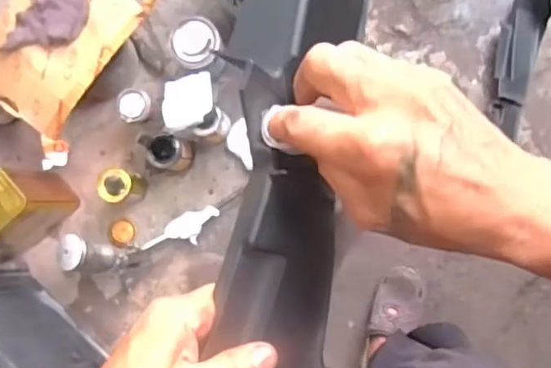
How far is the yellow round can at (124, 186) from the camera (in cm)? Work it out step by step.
Endpoints: (96, 186), (146, 186)
True size ≈ 10.9 cm
Size in the image = 146 - 96 = 50 px
Focal length ≈ 590 px
Distance from the camera = focal length × true size / size in the image = 590 × 10.9 / 50 = 128.6 cm
